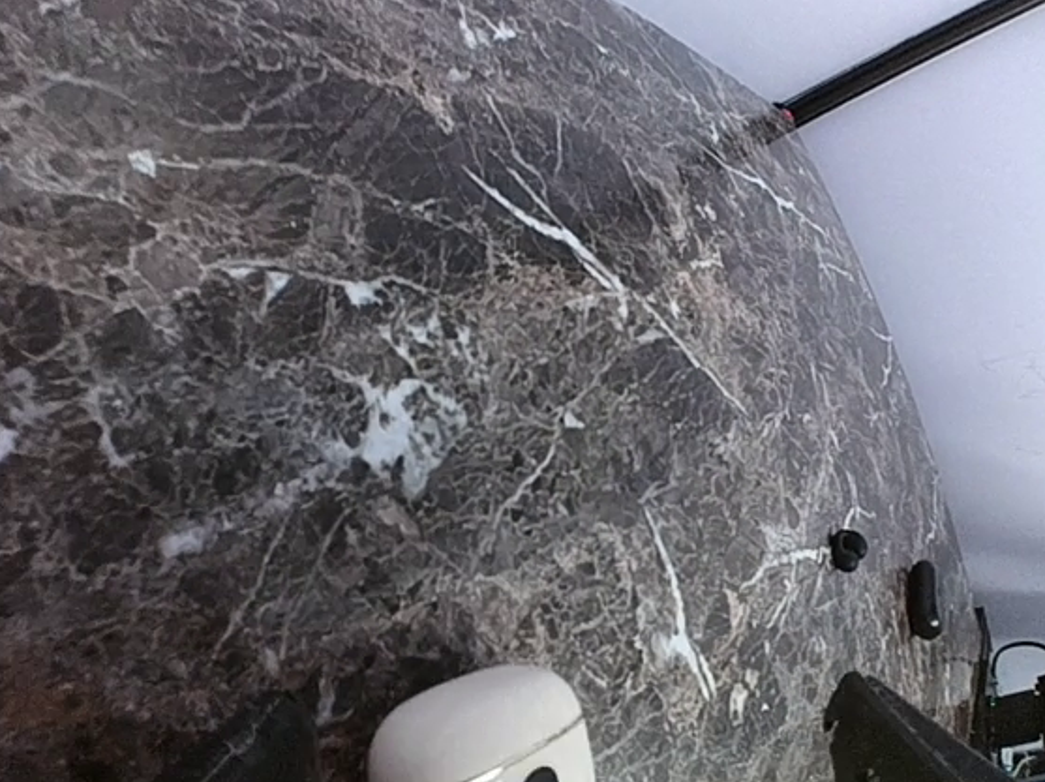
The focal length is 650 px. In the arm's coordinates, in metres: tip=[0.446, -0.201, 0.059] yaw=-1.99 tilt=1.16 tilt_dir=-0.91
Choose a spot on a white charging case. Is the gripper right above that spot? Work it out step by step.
White charging case: pixel (484, 756)
Spot straight below the gripper: (495, 729)
Offset right in the picture ≈ -0.003 m
Offset up in the picture ≈ -0.005 m
Picture right, in the arm's axes = (cos(yaw), sin(yaw)) = (cos(-1.99), sin(-1.99)) = (-0.407, -0.913)
Picture up, in the arm's axes = (-sin(yaw), cos(yaw)) = (0.913, -0.407)
Move = offset right · picture right + offset up · picture up = -0.003 · (-0.407, -0.913) + (-0.005) · (0.913, -0.407) = (-0.003, 0.005) m
New position = tip + move = (0.446, -0.201) + (-0.003, 0.005) = (0.443, -0.196) m
Distance to move = √((-0.003)² + 0.005²) = 0.006 m
Lined up (within 0.02 m)? 0.006 < 0.02, so yes
